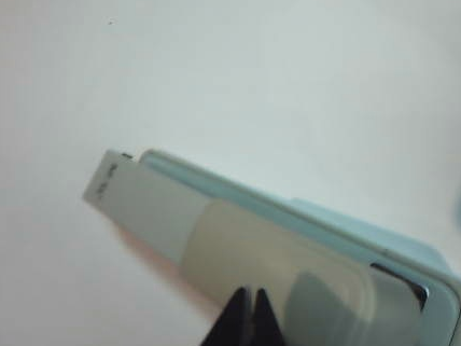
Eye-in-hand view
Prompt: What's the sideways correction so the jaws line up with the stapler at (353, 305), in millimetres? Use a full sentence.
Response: To be in line with the stapler at (353, 305), the fingertips should slide 21 millimeters to the right.

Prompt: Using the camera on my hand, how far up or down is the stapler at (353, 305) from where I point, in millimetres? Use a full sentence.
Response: In the end effector frame, the vertical misalignment between the approach axis and the stapler at (353, 305) is 13 millimeters down.

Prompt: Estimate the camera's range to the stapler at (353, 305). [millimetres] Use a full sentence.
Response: The distance between the camera and the stapler at (353, 305) comes out to 110 millimeters.

